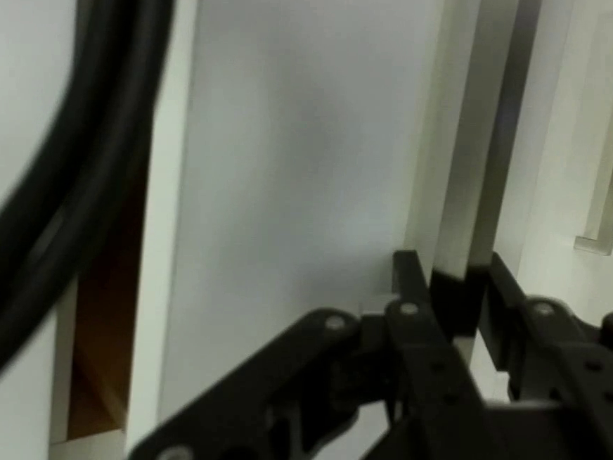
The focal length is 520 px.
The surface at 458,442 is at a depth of 7.4 cm.
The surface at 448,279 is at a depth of 15.6 cm.
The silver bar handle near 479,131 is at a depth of 15.3 cm.
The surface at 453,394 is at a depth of 8.8 cm.
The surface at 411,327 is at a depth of 11.7 cm.
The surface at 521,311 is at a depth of 12.3 cm.
